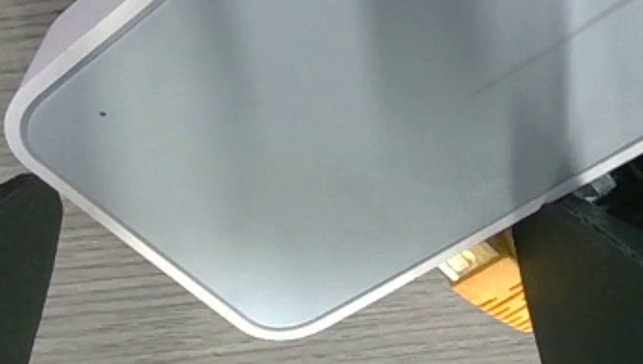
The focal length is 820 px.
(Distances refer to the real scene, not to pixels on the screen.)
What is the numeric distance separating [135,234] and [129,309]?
5.3 centimetres

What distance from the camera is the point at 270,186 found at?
12.9 centimetres

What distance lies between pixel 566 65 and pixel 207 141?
0.053m

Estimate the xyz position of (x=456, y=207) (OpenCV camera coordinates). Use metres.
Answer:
(0.021, 0.004, 0.132)

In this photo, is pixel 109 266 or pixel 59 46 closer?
pixel 59 46

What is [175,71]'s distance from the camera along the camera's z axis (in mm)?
115

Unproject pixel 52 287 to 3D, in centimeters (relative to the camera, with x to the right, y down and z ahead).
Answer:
(-5.8, 2.2, 17.8)

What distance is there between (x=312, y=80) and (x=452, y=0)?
23 millimetres

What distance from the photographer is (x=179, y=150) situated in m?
0.124

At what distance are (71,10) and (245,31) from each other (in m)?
0.031

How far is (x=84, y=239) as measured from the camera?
0.554 feet

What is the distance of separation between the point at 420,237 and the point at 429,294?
0.155ft

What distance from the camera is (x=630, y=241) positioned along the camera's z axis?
0.362ft

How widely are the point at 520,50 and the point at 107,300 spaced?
0.358ft

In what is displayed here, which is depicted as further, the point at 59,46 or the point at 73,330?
the point at 73,330

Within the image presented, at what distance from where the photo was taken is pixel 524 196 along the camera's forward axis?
0.431 feet

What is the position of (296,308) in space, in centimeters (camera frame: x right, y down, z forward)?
(-0.4, 2.2, 14.7)

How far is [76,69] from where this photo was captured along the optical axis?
0.114m

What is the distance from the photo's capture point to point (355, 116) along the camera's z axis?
0.396 feet

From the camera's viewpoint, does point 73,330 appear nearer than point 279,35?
No

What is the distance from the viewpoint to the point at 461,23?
11.1 cm
